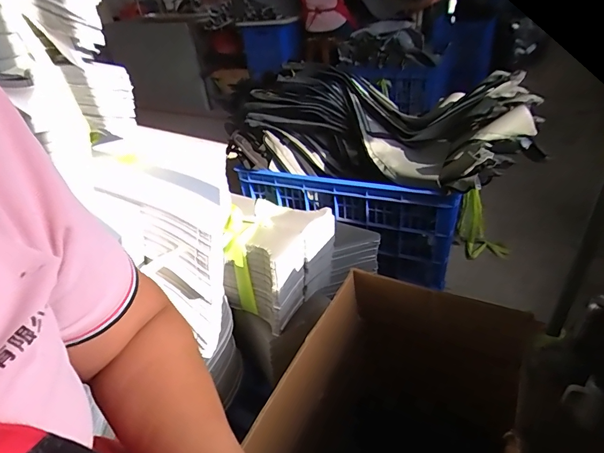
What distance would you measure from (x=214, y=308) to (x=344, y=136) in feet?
3.112

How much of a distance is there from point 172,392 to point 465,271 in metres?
1.531

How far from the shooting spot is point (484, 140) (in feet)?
3.860

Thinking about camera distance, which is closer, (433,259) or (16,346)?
(16,346)

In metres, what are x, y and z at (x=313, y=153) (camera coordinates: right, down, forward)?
(0.044, -0.278, 1.472)

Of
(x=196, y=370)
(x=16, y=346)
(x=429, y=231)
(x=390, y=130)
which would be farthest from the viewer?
(x=390, y=130)

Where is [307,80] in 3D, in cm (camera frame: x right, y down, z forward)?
(2.2, -56.1, 147.4)

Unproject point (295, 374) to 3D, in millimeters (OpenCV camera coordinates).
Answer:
(-17, 399, 1037)

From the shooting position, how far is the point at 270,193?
1.488 metres

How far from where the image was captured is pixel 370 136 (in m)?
1.366

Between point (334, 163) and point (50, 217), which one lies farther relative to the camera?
point (334, 163)

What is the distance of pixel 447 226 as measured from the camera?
50.09 inches

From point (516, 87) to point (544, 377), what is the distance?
0.874 metres

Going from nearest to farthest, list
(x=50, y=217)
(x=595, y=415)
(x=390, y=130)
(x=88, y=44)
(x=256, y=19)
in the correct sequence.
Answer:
(x=50, y=217) < (x=595, y=415) < (x=88, y=44) < (x=390, y=130) < (x=256, y=19)

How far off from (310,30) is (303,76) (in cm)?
120.4

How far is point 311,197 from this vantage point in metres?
1.429

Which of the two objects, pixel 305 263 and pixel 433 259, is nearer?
pixel 305 263

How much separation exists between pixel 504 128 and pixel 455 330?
26.12 inches

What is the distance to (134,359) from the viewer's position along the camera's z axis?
0.891 ft

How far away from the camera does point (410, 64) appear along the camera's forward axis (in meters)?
2.253

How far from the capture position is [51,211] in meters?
0.198

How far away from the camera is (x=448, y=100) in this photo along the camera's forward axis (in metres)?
1.560

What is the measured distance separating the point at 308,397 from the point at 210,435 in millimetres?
890
